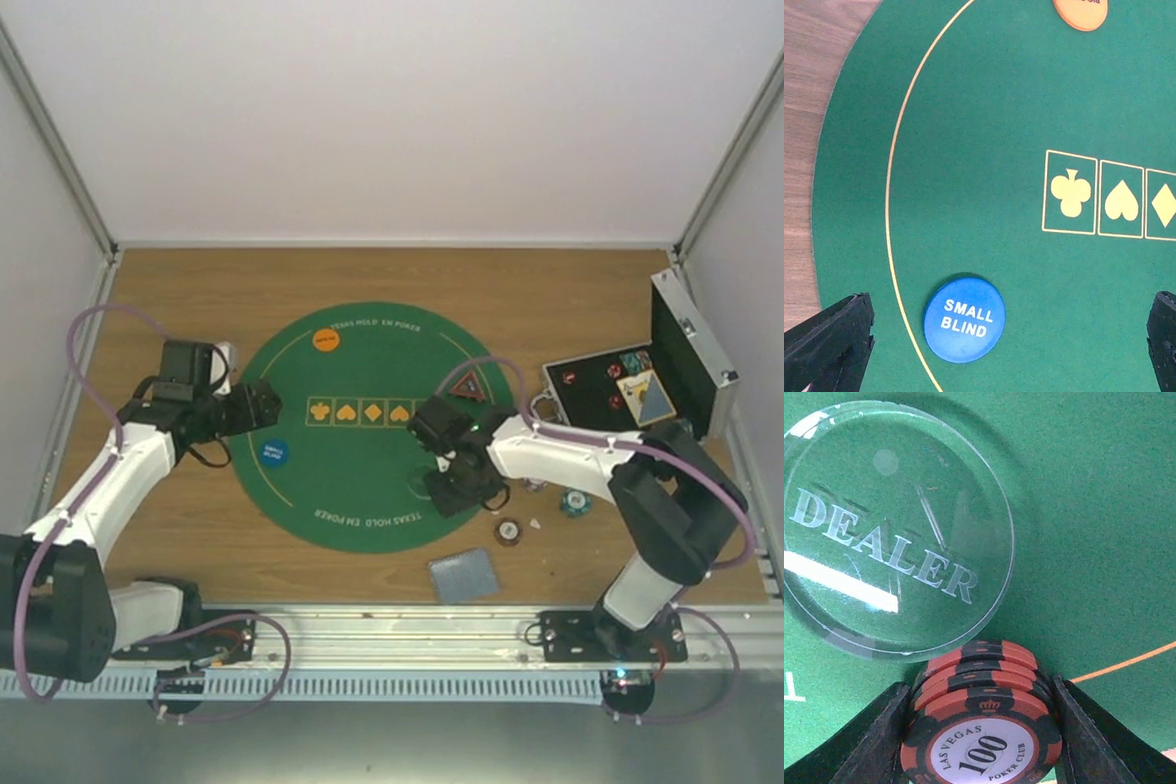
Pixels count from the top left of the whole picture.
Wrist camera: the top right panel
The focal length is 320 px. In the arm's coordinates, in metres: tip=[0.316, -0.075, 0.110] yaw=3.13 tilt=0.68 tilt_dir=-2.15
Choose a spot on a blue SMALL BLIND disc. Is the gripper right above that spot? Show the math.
Blue SMALL BLIND disc: at (964, 319)
Spot straight below the gripper: (940, 277)
Gap right in the image ≈ 0.012 m
Gap up in the image ≈ -0.024 m
Image right, in the arm's axes = (cos(yaw), sin(yaw)) = (cos(3.13), sin(3.13)) = (-1.000, 0.012)
Image up, in the arm's axes = (-sin(yaw), cos(yaw)) = (-0.012, -1.000)
Move = gap right × image right + gap up × image up = 0.012 × (-1.000, 0.012) + (-0.024) × (-0.012, -1.000) = (-0.012, 0.024) m
Target = tip + move = (0.316, -0.075) + (-0.012, 0.024) = (0.304, -0.051) m
Distance to move = √((-0.012)² + 0.024²) = 0.027 m
Lined up (within 0.02 m)? 0.027 ≥ 0.02, so no
